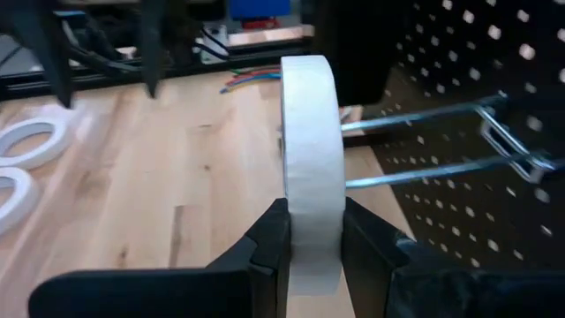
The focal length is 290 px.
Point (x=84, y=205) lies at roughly 355 mm from the camera.
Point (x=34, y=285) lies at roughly 286 mm from the camera.
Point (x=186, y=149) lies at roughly 420 mm from the camera.
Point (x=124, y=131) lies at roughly 460 mm from the camera.
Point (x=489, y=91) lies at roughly 167 mm from the camera.
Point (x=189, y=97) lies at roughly 521 mm from the camera.
